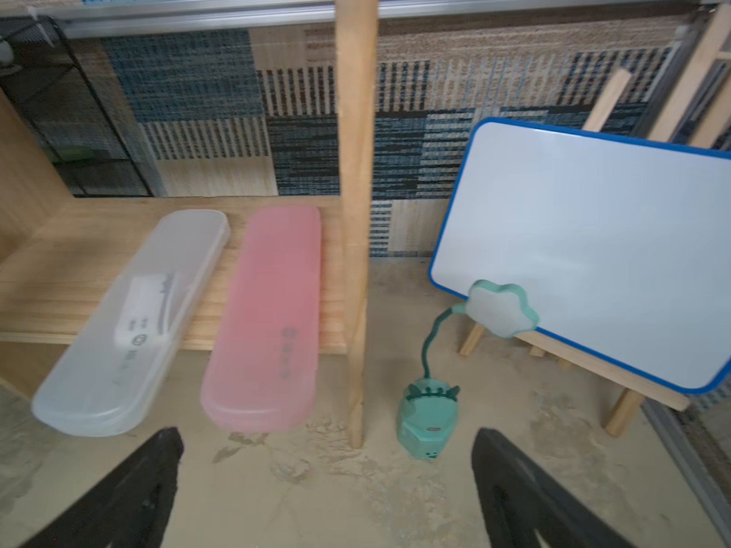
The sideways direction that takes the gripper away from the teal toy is left.
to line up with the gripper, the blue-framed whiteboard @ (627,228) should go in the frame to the left.
